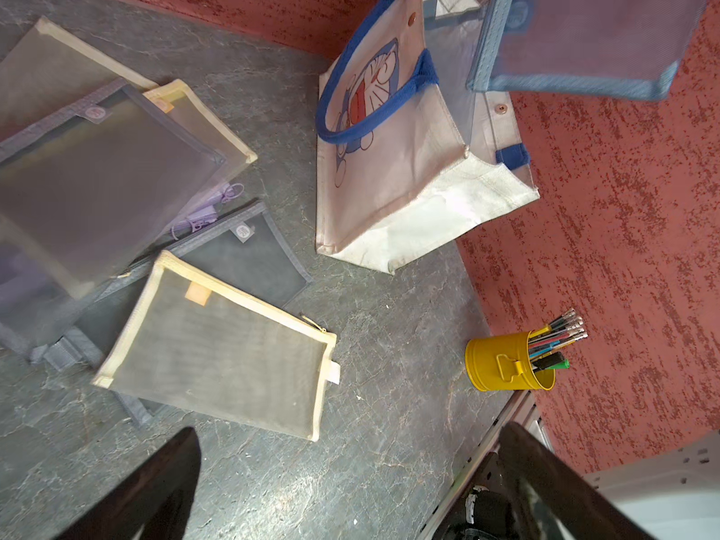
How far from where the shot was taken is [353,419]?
1.285 feet

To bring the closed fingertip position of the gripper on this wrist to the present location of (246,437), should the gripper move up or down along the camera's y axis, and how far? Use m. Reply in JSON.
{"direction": "down", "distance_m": 0.110}

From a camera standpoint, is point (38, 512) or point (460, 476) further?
point (460, 476)

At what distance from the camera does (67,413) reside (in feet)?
0.754

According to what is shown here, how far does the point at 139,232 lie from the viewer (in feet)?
0.892

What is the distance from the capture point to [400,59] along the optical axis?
0.311 meters

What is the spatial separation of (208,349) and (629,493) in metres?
0.415

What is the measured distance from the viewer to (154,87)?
1.098 ft

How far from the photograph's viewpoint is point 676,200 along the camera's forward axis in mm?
483

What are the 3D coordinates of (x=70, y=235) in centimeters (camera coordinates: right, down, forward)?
(-23.7, -2.7, 24.0)

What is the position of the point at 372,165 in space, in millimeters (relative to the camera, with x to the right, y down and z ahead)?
(15, -115, 356)

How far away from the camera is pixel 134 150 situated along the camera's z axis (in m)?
0.284

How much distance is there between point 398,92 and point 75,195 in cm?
30.0

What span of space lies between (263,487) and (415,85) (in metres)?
0.397

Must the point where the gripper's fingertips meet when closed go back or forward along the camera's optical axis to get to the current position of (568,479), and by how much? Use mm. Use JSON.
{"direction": "back", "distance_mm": 24}

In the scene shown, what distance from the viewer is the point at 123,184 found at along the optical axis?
27.3 centimetres

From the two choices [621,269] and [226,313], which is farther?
[621,269]

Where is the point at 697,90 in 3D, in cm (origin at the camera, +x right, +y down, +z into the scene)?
(48.1, -24.0, 44.5)

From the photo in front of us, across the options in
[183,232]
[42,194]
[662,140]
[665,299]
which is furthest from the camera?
[665,299]

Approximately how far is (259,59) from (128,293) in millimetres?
376

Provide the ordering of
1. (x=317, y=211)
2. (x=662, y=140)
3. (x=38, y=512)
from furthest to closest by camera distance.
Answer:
(x=662, y=140), (x=317, y=211), (x=38, y=512)

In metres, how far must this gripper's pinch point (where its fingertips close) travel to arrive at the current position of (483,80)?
0.253

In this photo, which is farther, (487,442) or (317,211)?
(487,442)

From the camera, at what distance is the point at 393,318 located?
1.601 ft

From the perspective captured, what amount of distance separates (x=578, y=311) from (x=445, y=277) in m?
0.261

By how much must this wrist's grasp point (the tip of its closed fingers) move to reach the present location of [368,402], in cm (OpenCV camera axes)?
(1.4, 11.9, 31.8)

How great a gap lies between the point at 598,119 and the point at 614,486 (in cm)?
51.5
